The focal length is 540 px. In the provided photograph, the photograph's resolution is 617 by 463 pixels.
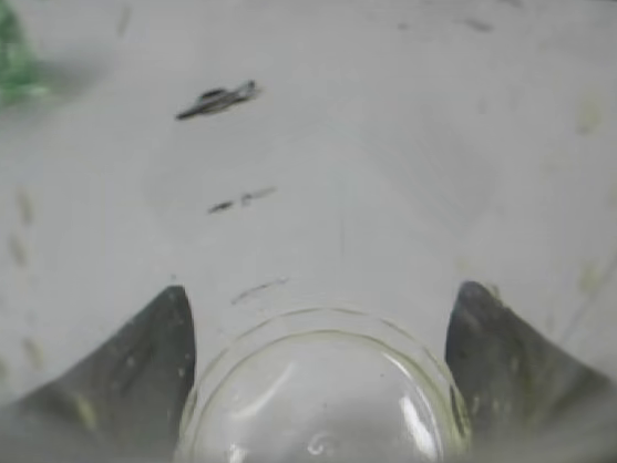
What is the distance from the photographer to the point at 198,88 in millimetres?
279

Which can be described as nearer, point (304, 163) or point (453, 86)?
point (304, 163)

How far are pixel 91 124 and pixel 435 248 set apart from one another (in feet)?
0.608

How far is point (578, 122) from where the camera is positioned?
0.230m

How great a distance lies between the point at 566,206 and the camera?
19.5 cm

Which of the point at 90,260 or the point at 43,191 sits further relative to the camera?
the point at 43,191

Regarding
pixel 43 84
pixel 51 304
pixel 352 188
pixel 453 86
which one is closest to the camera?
pixel 51 304

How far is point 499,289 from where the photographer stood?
17.2cm

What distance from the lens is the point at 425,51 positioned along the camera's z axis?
285 mm

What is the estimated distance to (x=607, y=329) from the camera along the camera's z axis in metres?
0.150

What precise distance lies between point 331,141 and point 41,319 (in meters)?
0.132

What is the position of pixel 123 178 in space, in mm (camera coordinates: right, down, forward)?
(-77, -22, 230)

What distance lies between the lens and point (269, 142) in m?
0.240

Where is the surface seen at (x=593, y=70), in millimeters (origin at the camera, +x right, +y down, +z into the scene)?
(137, -78, 258)

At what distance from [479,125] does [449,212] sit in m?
0.059

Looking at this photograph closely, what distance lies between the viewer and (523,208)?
0.196 m

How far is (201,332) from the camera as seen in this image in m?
0.133

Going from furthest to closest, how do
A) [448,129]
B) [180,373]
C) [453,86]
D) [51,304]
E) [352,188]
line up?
[453,86], [448,129], [352,188], [51,304], [180,373]

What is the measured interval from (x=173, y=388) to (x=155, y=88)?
21.2 centimetres

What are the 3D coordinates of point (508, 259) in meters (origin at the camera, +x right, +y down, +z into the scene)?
(0.067, 0.009, 0.180)

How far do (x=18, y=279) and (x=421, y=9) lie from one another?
10.32 inches

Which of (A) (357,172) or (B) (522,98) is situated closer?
(A) (357,172)
